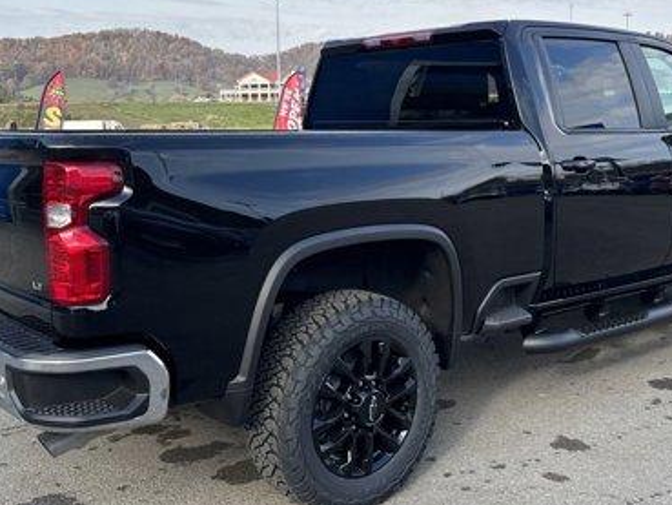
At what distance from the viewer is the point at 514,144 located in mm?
3696

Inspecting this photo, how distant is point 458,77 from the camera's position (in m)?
4.11

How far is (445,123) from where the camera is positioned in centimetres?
414

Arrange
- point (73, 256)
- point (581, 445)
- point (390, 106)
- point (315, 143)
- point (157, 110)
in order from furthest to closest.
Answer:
point (157, 110) → point (390, 106) → point (581, 445) → point (315, 143) → point (73, 256)

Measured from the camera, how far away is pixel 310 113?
5.12 meters

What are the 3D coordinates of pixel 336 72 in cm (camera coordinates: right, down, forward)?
(0, -106, 491)

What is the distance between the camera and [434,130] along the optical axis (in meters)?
3.87

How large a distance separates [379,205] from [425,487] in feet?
3.88

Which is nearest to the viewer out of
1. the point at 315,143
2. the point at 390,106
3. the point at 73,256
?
the point at 73,256

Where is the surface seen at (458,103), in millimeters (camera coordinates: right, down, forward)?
(603, -738, 4121)

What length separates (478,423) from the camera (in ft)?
13.6

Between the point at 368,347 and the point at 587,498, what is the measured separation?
1.05 meters

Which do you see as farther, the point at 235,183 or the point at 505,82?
the point at 505,82

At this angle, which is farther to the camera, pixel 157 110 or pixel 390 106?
pixel 157 110

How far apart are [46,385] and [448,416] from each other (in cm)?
220

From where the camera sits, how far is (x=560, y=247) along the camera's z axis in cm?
390

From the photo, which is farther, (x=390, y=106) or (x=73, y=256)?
(x=390, y=106)

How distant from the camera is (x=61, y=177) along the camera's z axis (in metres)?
2.59

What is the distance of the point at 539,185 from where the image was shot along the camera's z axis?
3.76 metres

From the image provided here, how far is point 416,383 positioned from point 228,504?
87 centimetres

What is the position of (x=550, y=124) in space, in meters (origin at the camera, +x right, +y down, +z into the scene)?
(1.00, -0.59, 3.86)

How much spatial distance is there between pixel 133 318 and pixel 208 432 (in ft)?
4.93

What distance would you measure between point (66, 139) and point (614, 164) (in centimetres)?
264
